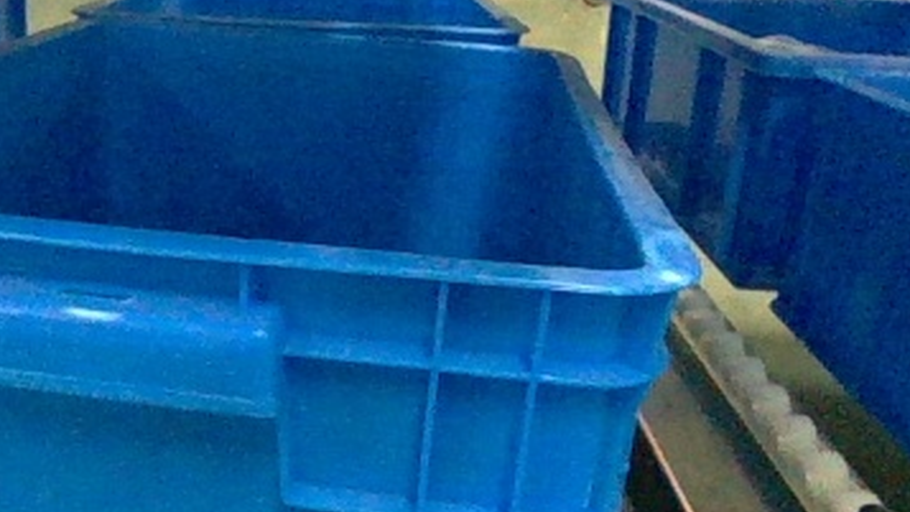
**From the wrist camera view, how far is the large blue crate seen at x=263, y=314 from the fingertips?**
Approximately 7.2 in.

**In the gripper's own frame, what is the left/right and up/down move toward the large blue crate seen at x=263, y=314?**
Left by 1.0 in, down by 3.2 in.

